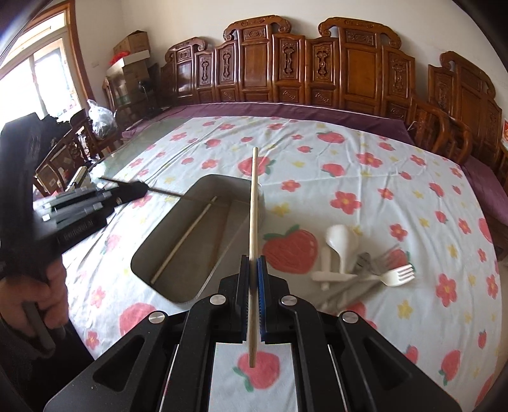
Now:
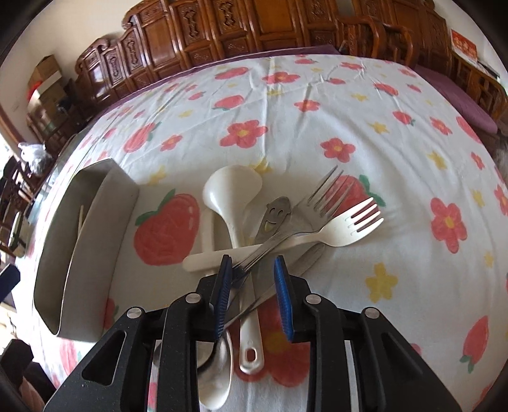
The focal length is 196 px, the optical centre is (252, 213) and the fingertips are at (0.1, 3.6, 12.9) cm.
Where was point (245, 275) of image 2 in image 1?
[344, 289]
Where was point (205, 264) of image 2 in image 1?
[325, 278]
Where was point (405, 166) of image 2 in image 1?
[431, 251]
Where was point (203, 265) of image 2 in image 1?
[324, 278]
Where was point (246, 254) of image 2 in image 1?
[347, 278]
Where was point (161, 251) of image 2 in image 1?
[287, 263]
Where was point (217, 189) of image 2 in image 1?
[338, 238]
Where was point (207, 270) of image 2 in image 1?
[324, 282]
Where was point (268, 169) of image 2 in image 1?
[361, 233]
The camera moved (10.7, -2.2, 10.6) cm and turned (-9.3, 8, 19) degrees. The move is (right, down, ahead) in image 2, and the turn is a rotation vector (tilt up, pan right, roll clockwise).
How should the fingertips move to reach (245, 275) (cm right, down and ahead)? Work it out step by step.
Same point in image 1: (344, 289)
Lens distortion: too large to triangulate
Depth by eye: about 13.2 cm
Right of the camera = (x - centre x) * depth / focal length = (245 - 252) * 13.2 / 196 = -0.5 cm
Down from the camera = (y - centre y) * depth / focal length = (275 - 213) * 13.2 / 196 = 4.2 cm
Offset = (right, down, depth) - fingertips = (-0.5, 4.2, 13.2) - (0.1, 3.6, 12.9) = (-0.6, 0.6, 0.3) cm
Between the fingers? yes
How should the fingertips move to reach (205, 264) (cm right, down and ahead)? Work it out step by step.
Same point in image 1: (325, 278)
Lens distortion: too large to triangulate
Depth by eye: about 13.5 cm
Right of the camera: about -3.4 cm
Down from the camera: about 3.6 cm
Offset = (right, down, depth) - fingertips = (-3.4, 3.6, 13.5) - (0.1, 3.6, 12.9) = (-3.5, 0.0, 0.6) cm
Between the fingers? maybe
